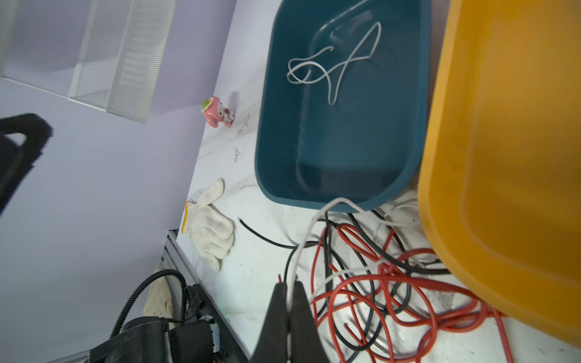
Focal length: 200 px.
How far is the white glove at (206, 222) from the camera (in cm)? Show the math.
Physical span ≈ 14.9 cm
Edge pixels: (200, 196), (217, 271)
Apparent span = sqrt((217 - 200)^2 + (271 - 196)^2) = 77 px
Distance from the camera = focal length * physical span / apparent span = 200 * 14.9 / 77 = 38.7 cm
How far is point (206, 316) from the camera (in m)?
0.334
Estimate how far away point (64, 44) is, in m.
0.352
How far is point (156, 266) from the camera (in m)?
0.557
